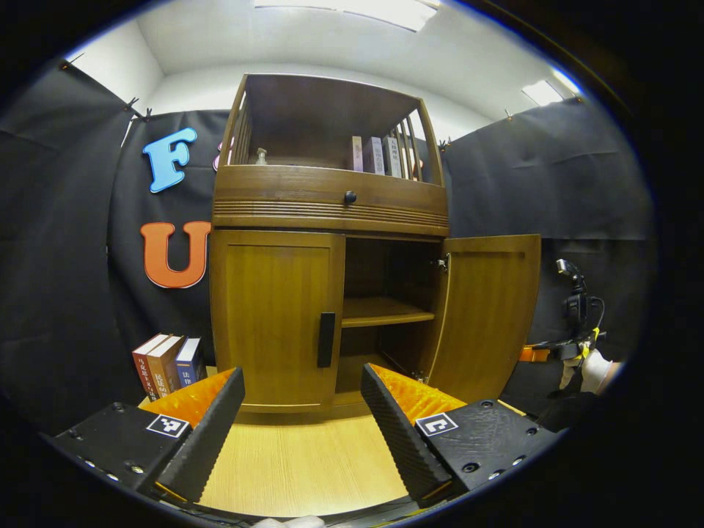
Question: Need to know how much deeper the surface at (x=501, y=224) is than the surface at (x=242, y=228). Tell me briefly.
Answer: Roughly 0.554m farther from the camera.

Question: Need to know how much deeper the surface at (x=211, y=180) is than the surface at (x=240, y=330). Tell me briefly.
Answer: Roughly 0.339m farther from the camera.

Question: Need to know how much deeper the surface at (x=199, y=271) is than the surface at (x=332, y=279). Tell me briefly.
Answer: Roughly 0.274m farther from the camera.

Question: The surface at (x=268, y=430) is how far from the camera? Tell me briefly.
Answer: About 0.454m from the camera.

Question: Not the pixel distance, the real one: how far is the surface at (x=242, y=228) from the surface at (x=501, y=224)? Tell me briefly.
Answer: Best guess: 1.089m.

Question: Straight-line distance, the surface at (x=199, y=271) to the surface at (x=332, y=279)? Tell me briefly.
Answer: Best guess: 0.590m.

